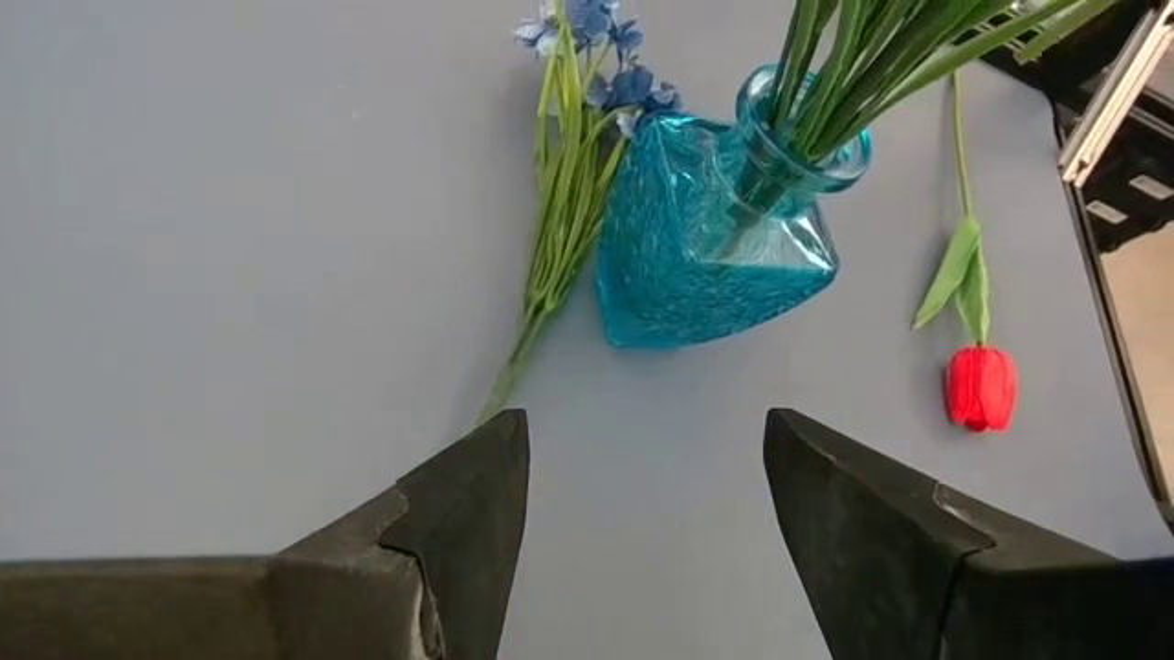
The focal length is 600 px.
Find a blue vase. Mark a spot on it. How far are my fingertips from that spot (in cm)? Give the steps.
Where the fingertips would meet: at (648, 439), depth ≈ 11.0 cm
Blue vase: at (716, 241), depth ≈ 19.6 cm
Ahead = object depth - fingertip depth = 19.6 - 11.0 = 8.6 cm
Right of the fingertips ≈ 3.0 cm
Down from the fingertips ≈ -5.0 cm
Straight-line distance = √(ahead² + right² + down²) = √(8.6² + 3.0² + (-5.0)²) = 10.4 cm
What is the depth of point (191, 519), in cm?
19.1
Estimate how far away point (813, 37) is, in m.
0.151
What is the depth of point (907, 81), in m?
0.155
